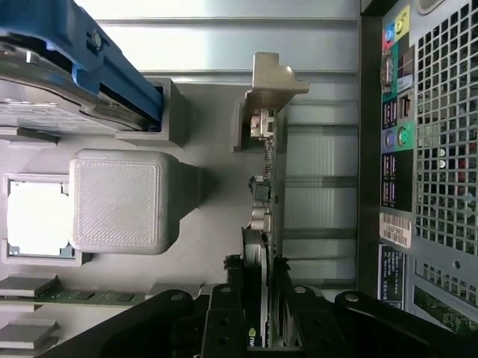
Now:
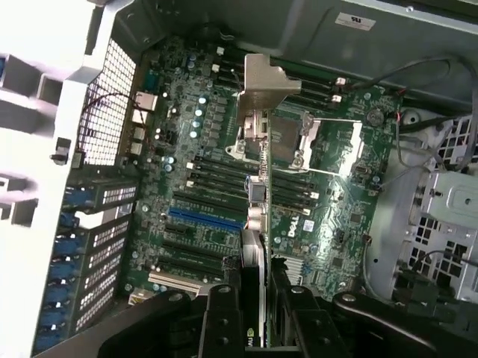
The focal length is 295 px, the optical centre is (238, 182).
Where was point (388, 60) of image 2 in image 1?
out of view
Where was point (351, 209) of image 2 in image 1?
out of view
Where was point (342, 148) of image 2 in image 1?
out of view
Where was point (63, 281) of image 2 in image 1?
out of view
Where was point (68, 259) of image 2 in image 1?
out of view
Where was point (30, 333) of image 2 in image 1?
out of view
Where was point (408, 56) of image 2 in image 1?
out of view
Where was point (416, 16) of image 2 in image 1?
out of view
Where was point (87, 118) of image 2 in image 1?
out of view
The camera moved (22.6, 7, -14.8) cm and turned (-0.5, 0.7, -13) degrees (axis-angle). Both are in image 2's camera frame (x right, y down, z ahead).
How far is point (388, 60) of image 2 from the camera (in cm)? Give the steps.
Match in image 1: out of view, so can't triangulate
Estimated depth ≈ 29.2 cm
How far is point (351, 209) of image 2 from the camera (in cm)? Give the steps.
Match in image 1: out of view, so can't triangulate
Estimated depth ≈ 35.7 cm
